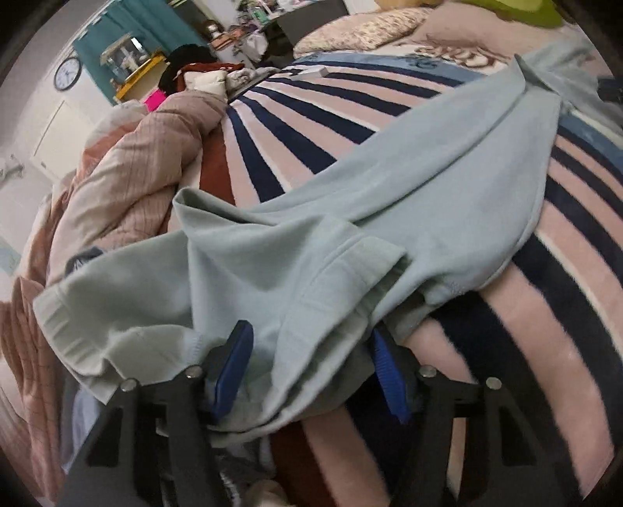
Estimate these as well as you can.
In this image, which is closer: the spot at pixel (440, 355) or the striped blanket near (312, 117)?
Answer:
The spot at pixel (440, 355).
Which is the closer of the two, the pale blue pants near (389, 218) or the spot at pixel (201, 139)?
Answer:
The pale blue pants near (389, 218).
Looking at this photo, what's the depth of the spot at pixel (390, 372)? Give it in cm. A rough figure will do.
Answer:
8 centimetres.
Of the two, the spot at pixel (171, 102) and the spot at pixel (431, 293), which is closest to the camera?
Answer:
The spot at pixel (431, 293).
